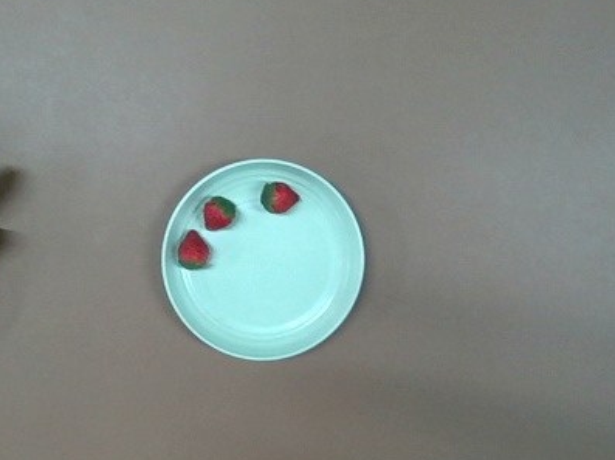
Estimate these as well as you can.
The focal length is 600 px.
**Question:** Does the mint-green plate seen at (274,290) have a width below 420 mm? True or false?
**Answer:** true

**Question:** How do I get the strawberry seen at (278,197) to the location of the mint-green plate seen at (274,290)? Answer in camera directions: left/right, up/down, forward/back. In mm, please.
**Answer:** 0 mm left; 87 mm down; 46 mm forward

